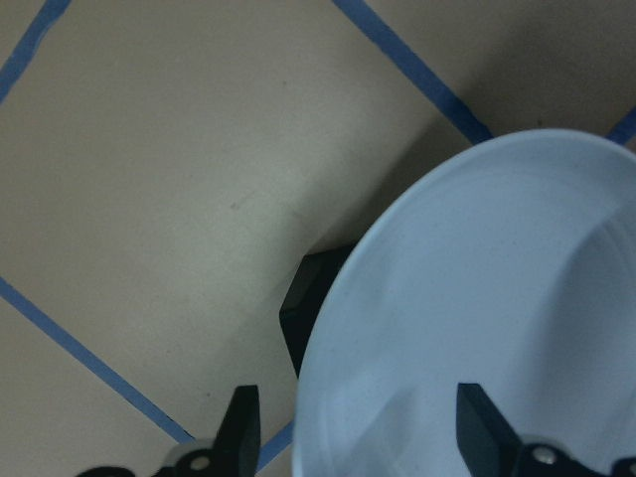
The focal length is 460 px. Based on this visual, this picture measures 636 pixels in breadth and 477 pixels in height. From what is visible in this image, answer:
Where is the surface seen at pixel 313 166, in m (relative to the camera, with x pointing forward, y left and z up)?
(0.225, 0.003, 0.036)

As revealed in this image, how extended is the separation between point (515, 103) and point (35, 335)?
0.280 metres

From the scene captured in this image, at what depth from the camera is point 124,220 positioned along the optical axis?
0.239 m

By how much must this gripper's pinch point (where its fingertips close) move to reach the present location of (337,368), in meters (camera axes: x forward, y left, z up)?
(0.009, 0.006, 0.010)

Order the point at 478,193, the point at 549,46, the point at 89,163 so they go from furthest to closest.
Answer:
the point at 89,163, the point at 549,46, the point at 478,193

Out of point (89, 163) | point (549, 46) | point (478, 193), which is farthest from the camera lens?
point (89, 163)

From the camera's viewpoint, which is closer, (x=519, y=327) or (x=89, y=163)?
(x=519, y=327)

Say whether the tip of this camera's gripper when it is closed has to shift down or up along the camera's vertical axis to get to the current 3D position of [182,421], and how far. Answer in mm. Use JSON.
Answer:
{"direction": "down", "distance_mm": 47}

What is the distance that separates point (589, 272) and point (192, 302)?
195 mm

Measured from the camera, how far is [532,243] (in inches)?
7.88

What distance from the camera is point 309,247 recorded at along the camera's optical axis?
9.25 inches

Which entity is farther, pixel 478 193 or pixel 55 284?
pixel 55 284

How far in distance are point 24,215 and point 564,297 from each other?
0.894 ft

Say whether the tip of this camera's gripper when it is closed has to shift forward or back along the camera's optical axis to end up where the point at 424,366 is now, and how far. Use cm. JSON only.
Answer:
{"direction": "forward", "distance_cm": 3.8}

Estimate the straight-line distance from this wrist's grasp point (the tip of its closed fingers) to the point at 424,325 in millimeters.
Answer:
52

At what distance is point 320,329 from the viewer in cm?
15.8

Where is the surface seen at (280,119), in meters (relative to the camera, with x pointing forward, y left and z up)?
(0.220, 0.019, 0.058)

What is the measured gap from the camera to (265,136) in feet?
0.731

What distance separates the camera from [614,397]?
0.711 feet

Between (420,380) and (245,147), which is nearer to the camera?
(420,380)

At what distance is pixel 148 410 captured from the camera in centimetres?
26.5

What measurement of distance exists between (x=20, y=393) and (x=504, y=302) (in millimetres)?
273

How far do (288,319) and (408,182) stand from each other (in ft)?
0.309

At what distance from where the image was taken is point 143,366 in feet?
0.849

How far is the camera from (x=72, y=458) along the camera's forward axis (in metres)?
0.277

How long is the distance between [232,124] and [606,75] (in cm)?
17.2

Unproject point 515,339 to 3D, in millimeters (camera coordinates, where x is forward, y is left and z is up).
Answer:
(212, -89, -45)
